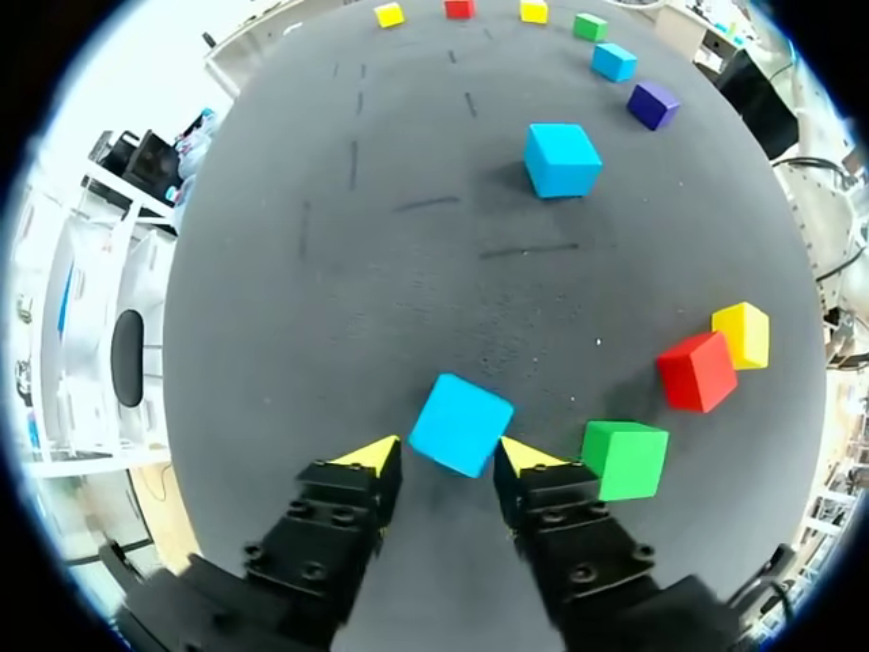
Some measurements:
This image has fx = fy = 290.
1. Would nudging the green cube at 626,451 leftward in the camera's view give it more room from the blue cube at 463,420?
no
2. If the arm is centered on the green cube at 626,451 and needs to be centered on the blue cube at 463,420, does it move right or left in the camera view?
left
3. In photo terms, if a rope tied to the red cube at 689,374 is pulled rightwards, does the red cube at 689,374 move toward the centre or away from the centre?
away from the centre
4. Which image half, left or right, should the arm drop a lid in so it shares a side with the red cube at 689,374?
right
